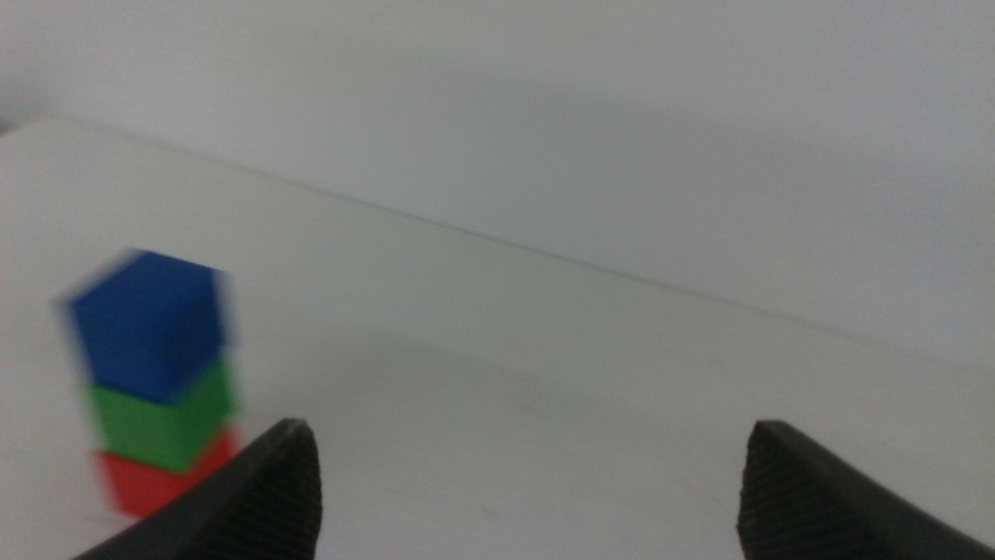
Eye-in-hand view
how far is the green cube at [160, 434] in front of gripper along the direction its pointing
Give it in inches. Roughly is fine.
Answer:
8 inches.
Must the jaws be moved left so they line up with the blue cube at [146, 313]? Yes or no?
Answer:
Yes.
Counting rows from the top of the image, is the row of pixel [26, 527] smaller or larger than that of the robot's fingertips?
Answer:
Larger.
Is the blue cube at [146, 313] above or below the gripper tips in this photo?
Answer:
Above.
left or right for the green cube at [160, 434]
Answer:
Left.
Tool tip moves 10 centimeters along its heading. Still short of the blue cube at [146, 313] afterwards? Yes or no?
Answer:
Yes.
